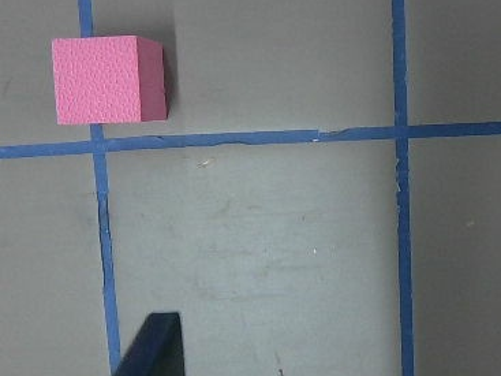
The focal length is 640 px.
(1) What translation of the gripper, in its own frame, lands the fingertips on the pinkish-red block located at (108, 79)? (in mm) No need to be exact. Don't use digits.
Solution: Left by one hundred seventy-one millimetres, up by thirty-nine millimetres, forward by two hundred ninety-five millimetres.
